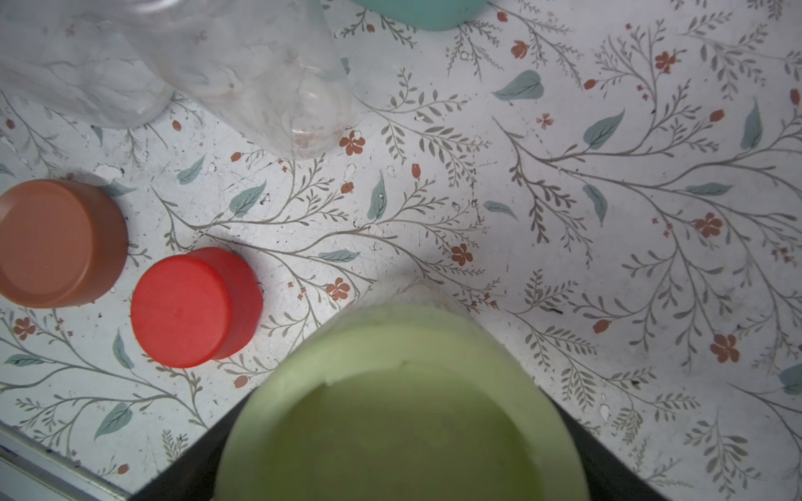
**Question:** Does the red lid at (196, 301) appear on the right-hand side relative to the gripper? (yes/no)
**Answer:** no

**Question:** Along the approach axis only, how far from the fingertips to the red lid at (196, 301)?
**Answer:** 74 mm

